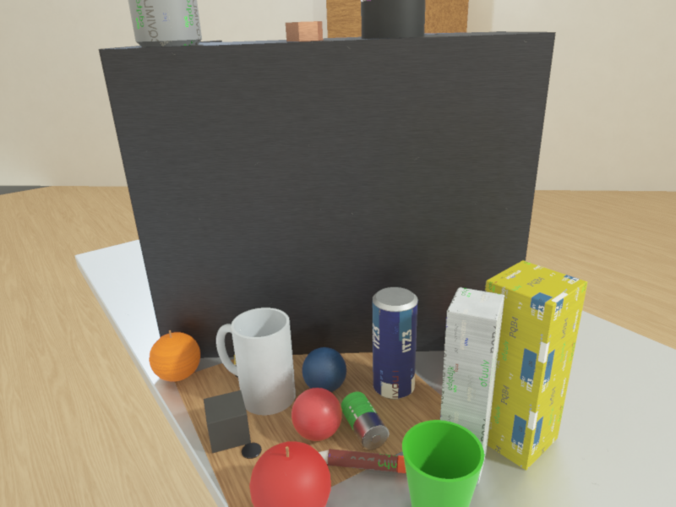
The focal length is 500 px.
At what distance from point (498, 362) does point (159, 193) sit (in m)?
0.439

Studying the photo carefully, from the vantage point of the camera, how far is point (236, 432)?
55.0cm

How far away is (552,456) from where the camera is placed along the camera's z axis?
1.748 ft

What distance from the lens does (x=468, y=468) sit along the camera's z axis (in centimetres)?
46.9

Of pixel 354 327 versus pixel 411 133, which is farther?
pixel 354 327

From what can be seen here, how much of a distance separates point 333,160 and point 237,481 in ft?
1.214

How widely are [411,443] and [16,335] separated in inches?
88.78

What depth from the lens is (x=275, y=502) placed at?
43.3 cm

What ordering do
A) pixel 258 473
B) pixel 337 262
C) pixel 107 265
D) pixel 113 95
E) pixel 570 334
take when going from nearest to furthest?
pixel 258 473 < pixel 570 334 < pixel 113 95 < pixel 337 262 < pixel 107 265

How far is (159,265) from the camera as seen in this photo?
0.656m

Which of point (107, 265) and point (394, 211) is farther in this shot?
point (107, 265)

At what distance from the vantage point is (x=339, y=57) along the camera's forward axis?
55.3 cm

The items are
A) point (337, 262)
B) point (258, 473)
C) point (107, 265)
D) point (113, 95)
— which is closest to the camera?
point (258, 473)

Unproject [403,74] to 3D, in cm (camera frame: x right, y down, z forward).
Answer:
(7.3, -20.0, 56.0)

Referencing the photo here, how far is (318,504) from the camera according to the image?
44.4cm

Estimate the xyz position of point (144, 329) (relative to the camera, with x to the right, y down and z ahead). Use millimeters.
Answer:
(-306, 120, 793)

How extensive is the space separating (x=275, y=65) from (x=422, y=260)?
30.0 cm

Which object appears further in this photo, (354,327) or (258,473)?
(354,327)

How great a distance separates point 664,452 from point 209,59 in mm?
650

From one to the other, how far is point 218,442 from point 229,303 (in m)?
0.192

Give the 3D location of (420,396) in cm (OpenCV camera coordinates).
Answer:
(10.3, 17.9, 62.5)

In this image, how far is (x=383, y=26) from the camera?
22.38 inches

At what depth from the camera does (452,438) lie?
0.479 metres
